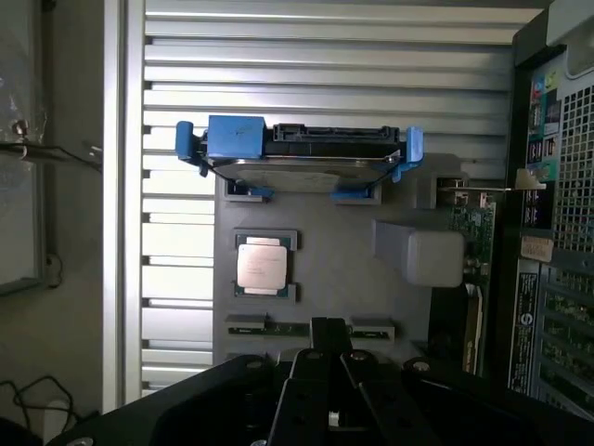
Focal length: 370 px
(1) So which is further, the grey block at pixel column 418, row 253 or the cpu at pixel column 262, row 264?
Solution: The cpu
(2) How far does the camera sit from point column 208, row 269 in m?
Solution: 0.338 meters
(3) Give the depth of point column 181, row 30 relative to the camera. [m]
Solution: 0.328 meters
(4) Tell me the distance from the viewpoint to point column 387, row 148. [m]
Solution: 0.176 meters
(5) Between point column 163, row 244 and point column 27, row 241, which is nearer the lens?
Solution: Point column 163, row 244
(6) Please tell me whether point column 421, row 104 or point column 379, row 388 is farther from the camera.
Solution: Point column 421, row 104
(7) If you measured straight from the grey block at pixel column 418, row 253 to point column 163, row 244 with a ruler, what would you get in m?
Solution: 0.238 meters
